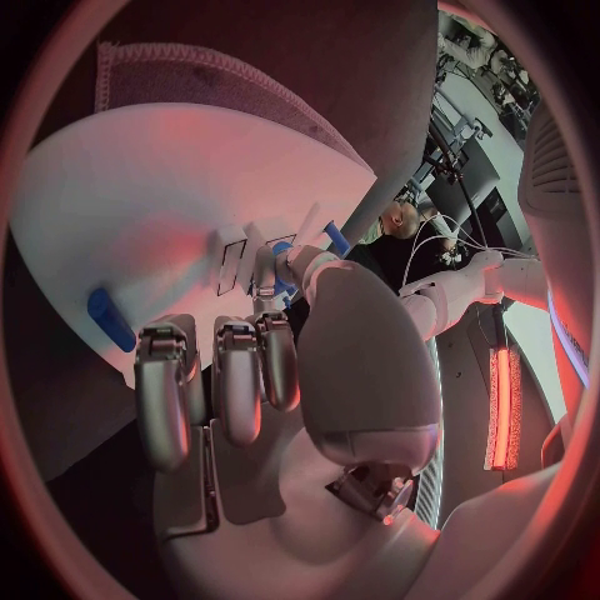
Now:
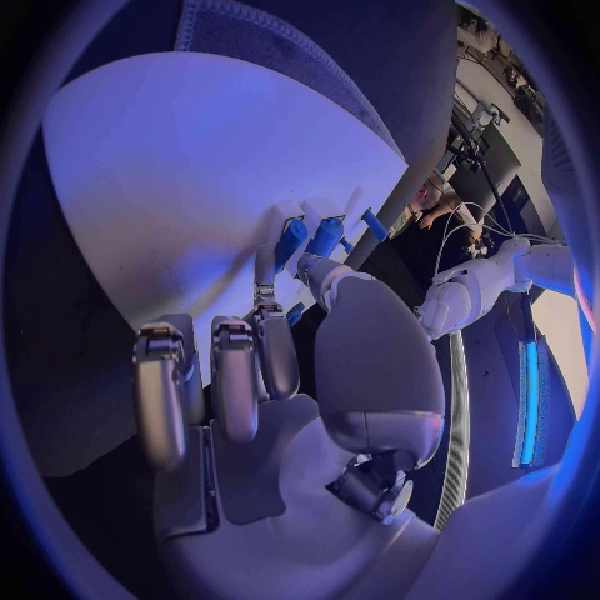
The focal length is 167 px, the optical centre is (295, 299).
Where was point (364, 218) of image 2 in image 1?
[326, 230]
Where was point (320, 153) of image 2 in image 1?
[263, 174]
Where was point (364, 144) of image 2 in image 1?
[318, 160]
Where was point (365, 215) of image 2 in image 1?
[327, 228]
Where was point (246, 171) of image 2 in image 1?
[179, 205]
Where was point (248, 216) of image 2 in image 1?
[188, 244]
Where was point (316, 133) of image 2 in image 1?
[255, 155]
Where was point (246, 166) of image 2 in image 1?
[178, 200]
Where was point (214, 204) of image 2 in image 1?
[151, 238]
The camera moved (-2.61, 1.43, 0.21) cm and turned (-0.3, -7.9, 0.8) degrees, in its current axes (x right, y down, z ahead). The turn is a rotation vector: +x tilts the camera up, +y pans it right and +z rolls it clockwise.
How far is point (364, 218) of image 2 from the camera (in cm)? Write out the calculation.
In image 1: (326, 230)
Lens distortion: too large to triangulate
Estimated depth ≈ 22.2 cm
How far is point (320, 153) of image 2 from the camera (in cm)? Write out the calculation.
In image 1: (263, 174)
Lens distortion: too large to triangulate
Estimated depth ≈ 9.9 cm
